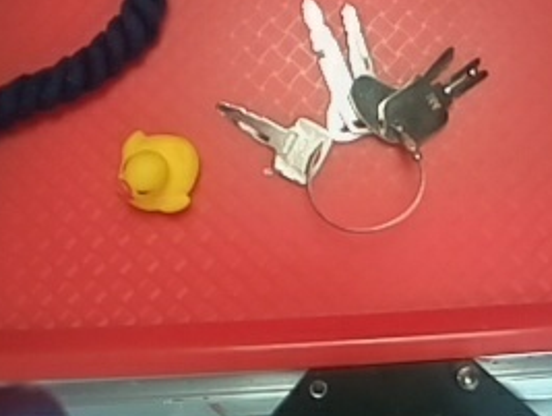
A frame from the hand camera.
Checking: how far is the red tray at pixel (x=342, y=332) from my camera right now (meters)?
0.269 m

How much is the distance from the red tray at pixel (x=342, y=332) to the surface at (x=544, y=338) (meters)?
0.080 m

Depth reading at the yellow rubber duck at pixel (x=160, y=172) (meters)?
0.265 m

From where this photo was taken, how far away is the surface at (x=120, y=141) (meters)?
0.285 m

The surface at (x=222, y=23): more than 0.2 m from the lens or not? Write 1 for yes and 0 for no.
1

